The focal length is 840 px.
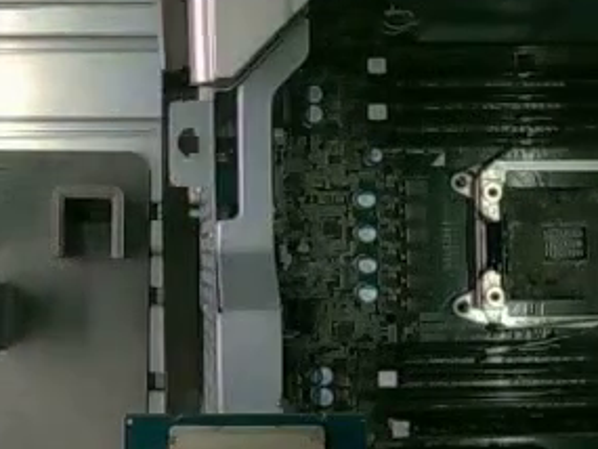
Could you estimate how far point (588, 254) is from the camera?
39.3 cm

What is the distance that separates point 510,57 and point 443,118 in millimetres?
42

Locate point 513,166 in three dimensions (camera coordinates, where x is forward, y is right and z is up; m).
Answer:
(0.390, 0.096, 0.026)

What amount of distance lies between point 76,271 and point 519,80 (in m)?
0.220

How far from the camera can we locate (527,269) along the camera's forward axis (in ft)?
1.275

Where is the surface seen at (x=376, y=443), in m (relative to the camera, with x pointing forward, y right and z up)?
(0.371, 0.033, -0.096)

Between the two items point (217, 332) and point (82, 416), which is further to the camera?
point (82, 416)

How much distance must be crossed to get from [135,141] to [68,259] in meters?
0.063

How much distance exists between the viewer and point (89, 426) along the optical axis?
14.62 inches

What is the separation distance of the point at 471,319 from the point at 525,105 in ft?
0.329

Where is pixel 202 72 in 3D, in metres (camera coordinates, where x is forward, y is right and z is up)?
(0.230, -0.027, 0.042)

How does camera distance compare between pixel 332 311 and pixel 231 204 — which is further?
pixel 332 311

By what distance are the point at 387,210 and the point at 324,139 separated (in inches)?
1.68

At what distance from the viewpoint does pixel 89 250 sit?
14.46 inches

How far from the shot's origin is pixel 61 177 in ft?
1.223

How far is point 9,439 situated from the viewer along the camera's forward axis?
0.365 meters

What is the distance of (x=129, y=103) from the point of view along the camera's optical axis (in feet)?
1.258

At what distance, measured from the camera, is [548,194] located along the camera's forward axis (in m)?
0.391

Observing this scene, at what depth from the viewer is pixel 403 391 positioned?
14.89 inches

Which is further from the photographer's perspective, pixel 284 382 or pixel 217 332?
pixel 284 382

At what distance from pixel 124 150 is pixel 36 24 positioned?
0.239 feet
